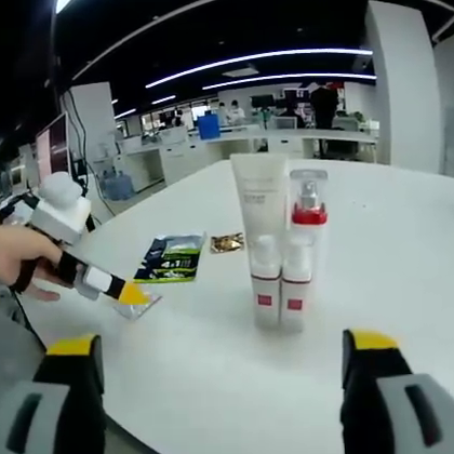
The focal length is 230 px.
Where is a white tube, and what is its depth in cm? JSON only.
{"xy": [261, 173], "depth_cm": 21.6}
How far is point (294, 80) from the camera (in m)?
4.482
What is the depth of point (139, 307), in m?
0.305
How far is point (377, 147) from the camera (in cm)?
225.1
